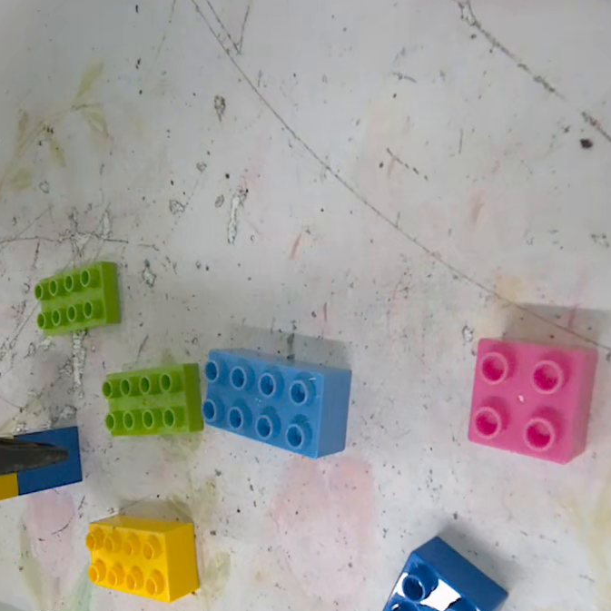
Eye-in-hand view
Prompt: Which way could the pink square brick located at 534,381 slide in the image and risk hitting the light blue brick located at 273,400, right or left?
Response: left

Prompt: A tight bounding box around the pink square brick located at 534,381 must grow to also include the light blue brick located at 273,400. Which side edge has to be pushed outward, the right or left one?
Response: left

